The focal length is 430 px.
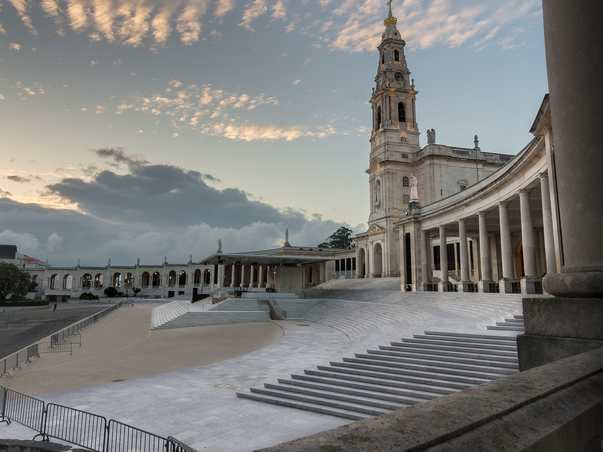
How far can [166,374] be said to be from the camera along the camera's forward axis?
1591 centimetres

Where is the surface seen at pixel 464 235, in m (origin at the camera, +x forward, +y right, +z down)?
(31.14, 12.00, 0.66)

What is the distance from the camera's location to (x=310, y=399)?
38.2 feet

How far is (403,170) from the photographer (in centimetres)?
5753

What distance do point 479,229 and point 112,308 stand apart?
49437 mm

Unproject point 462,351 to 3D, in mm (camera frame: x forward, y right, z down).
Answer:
(12394, 4666, 3616)

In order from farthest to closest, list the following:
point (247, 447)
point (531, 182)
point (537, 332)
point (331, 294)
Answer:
1. point (331, 294)
2. point (531, 182)
3. point (247, 447)
4. point (537, 332)

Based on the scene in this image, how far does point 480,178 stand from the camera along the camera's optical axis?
55.0 metres

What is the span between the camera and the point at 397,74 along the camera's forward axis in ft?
198

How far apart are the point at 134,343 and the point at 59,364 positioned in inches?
235

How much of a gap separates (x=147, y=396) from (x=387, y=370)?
6.99m

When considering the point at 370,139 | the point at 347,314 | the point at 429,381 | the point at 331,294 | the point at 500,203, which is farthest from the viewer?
the point at 370,139

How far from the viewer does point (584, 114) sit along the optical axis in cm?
339

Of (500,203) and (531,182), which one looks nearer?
(531,182)

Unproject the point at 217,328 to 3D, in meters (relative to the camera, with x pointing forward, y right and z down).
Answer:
(31.63, -6.01, 7.35)

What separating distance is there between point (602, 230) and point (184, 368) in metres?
16.5

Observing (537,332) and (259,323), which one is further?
(259,323)

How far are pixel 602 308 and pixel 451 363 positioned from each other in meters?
9.28

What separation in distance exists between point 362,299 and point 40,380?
26.5 m

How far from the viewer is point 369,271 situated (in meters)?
59.2

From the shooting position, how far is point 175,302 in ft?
182

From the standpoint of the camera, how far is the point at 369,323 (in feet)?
84.6

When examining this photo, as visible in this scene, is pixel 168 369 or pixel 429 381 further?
pixel 168 369
